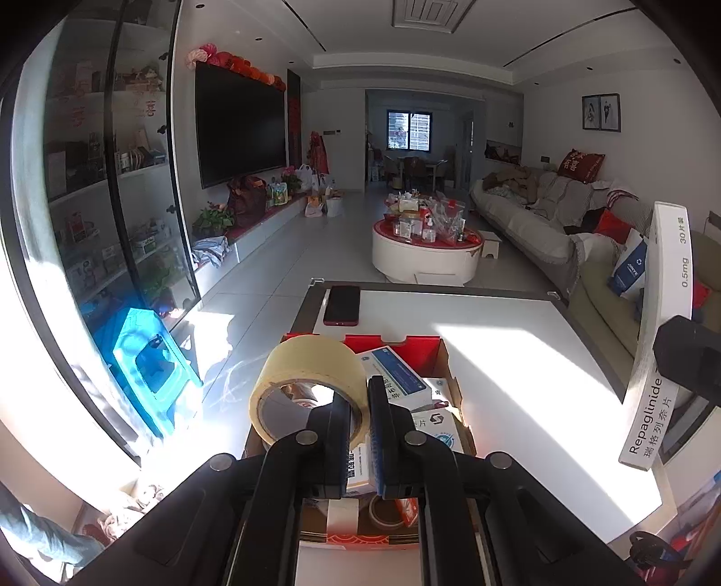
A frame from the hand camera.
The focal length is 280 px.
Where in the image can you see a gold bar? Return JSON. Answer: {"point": null}
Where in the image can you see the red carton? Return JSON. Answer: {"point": [423, 356]}
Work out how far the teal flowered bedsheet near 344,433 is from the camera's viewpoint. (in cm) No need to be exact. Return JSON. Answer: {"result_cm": null}
